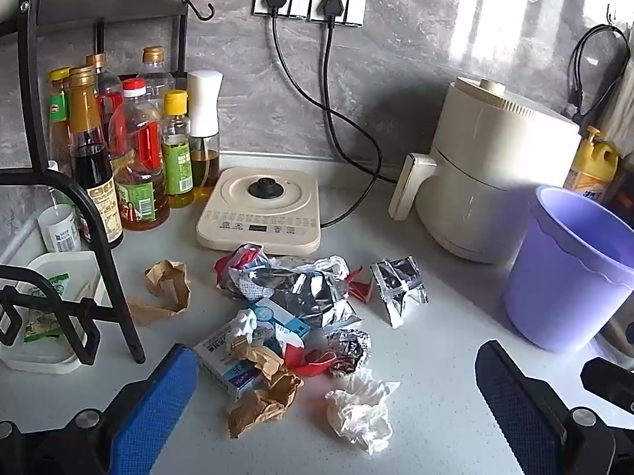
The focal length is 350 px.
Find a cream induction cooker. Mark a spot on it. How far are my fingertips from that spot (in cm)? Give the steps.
Where the fingertips would meet: pixel (333, 339), depth ≈ 13.1 cm
Cream induction cooker: pixel (254, 205), depth ≈ 51.7 cm
Ahead = object depth - fingertip depth = 51.7 - 13.1 = 38.6 cm
Right of the fingertips ≈ -11.9 cm
Down from the fingertips ≈ -9.9 cm
Total distance = sqrt(ahead^2 + right^2 + down^2) = sqrt(38.6^2 + (-11.9)^2 + (-9.9)^2) = 41.6 cm
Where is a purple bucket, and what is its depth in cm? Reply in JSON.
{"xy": [580, 262], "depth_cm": 30.4}
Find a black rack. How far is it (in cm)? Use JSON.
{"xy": [79, 4], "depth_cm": 15.8}
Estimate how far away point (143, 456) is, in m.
0.068
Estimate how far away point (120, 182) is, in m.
0.420
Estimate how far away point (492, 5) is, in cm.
48.1
